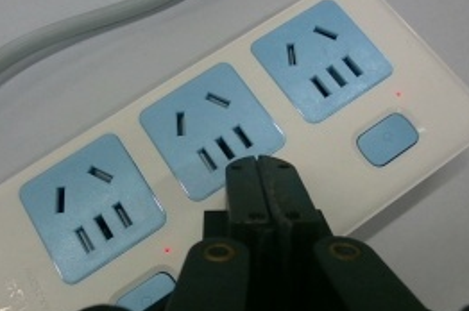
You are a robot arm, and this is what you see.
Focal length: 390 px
Prompt: Pushing it away from the image centre, which direction does the blue button at pixel (391, 138) go: left or right?
Response: right

Prompt: Suppose the robot wants the power strip dead centre in its view. Should it rotate the camera right or left?
Response: right

